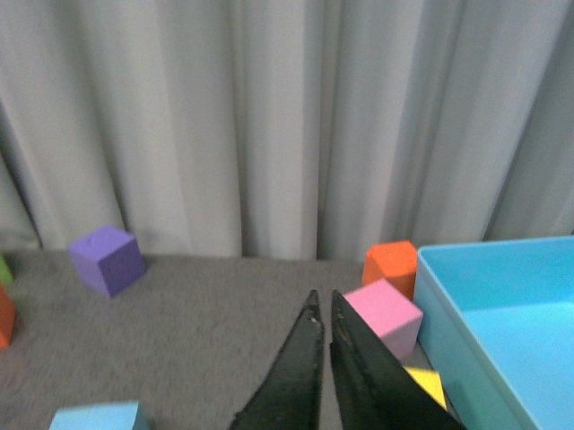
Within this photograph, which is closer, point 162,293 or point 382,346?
point 382,346

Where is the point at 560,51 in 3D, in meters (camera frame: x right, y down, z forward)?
(0.309, -0.191, 0.402)

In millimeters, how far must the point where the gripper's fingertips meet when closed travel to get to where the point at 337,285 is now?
390

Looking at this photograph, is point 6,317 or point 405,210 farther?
point 405,210

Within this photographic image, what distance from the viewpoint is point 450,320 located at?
312mm

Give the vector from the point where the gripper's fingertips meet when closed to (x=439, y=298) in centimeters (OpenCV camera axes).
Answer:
(13.3, 5.1, 23.0)

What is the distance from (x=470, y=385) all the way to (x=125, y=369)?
1.079ft

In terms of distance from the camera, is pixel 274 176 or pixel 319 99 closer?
pixel 319 99

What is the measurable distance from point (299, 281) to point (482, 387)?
0.255 metres

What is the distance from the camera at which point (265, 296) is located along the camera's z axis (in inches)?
18.12

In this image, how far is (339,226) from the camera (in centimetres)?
54.8

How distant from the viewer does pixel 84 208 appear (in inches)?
19.23

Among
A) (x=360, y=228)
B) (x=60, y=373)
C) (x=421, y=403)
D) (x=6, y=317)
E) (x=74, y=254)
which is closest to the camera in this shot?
(x=421, y=403)

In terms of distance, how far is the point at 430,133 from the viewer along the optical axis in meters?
0.491

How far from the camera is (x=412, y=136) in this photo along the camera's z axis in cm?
46.1

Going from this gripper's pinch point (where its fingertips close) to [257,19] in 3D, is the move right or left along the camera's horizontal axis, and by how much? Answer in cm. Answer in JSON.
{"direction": "left", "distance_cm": 4.0}

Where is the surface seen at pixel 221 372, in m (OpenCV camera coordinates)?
(-0.067, 0.157, 0.365)

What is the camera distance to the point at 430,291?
346 millimetres

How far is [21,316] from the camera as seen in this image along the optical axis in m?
0.429

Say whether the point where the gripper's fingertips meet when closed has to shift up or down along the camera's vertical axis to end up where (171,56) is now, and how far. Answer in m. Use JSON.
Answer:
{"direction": "up", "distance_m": 0.199}

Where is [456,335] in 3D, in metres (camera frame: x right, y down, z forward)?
(0.146, 0.101, 0.307)

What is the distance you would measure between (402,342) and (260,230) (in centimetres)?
26.6

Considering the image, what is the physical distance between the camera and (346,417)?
0.081 metres

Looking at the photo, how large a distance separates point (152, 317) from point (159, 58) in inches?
11.76

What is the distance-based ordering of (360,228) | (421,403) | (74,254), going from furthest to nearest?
(360,228)
(74,254)
(421,403)

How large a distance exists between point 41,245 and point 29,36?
0.315 m

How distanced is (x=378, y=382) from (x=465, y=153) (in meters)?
0.474
